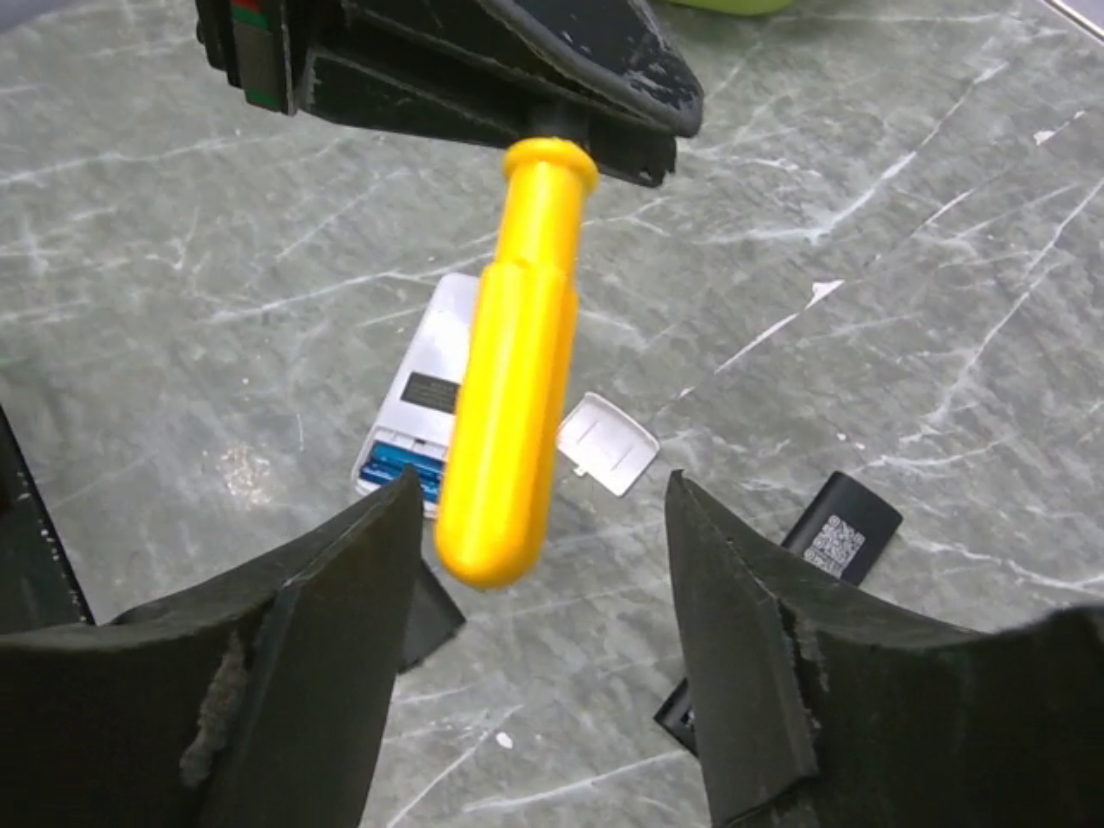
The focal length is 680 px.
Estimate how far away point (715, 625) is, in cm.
9.9
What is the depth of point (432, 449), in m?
0.343
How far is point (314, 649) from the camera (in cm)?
8.8
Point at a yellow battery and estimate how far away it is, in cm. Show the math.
Position in the image: (509, 363)
Endpoints: (481, 589), (550, 139)
Span in pixels = sqrt((550 - 481)^2 + (589 - 139)^2) = 455 px
Physical span: about 8.2 cm
Depth = focal length * physical span / span in pixels = 680 * 8.2 / 455 = 12.3 cm
